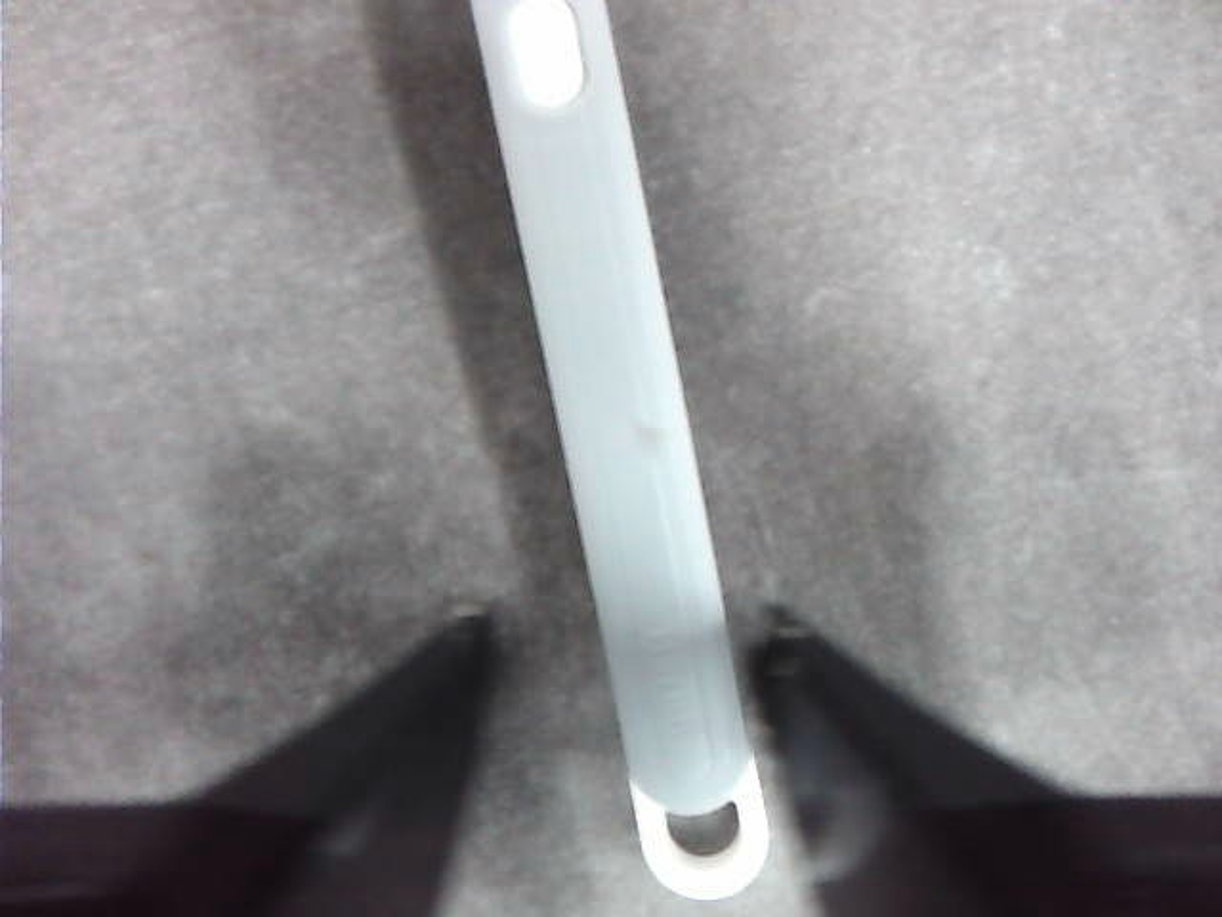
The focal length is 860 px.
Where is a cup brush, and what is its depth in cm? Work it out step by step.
Position in the image: (611, 419)
Edges: (564, 456), (689, 431)
Span in the image = √((689 − 564)² + (456 − 431)²) = 127 px
True span ≈ 1.8 cm
Depth = focal length × true span / span in the image = 860 × 1.8 / 127 = 12.2 cm
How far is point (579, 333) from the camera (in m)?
0.122
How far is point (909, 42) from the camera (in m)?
0.146
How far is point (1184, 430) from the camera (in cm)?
14.4
